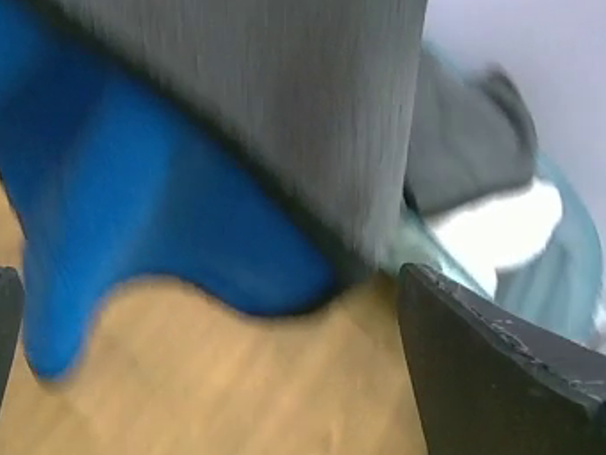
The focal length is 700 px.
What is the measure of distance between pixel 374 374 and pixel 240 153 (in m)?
0.382

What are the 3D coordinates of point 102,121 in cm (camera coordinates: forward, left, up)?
(19.0, 5.7, 3.0)

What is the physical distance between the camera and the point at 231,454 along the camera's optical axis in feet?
1.419

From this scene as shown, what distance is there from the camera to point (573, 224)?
2.244 ft

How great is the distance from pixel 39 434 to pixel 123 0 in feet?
0.935

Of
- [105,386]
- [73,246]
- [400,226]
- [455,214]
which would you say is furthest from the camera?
[455,214]

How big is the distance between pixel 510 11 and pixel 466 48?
0.055 m

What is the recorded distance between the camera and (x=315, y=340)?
1.698ft

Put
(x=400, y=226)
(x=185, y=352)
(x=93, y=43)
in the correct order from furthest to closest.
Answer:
(x=400, y=226)
(x=185, y=352)
(x=93, y=43)

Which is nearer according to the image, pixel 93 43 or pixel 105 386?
pixel 93 43

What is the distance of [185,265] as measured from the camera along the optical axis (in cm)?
22.8

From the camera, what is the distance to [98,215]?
20.7 centimetres

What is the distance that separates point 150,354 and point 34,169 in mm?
234

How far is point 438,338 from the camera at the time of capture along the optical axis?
5.04 inches

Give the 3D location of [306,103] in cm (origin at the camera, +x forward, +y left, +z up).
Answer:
(17.3, -0.1, 3.1)

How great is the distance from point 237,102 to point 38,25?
0.176 ft

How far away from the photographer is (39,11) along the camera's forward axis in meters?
0.160

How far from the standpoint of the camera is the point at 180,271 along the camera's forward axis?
23.1 cm

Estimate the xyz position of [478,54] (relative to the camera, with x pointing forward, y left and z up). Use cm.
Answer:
(70.5, -17.2, 17.4)

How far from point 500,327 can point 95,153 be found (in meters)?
0.130

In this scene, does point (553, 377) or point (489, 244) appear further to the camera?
point (489, 244)

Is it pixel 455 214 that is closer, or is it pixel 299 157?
pixel 299 157

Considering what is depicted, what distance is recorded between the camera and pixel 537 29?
2.197ft
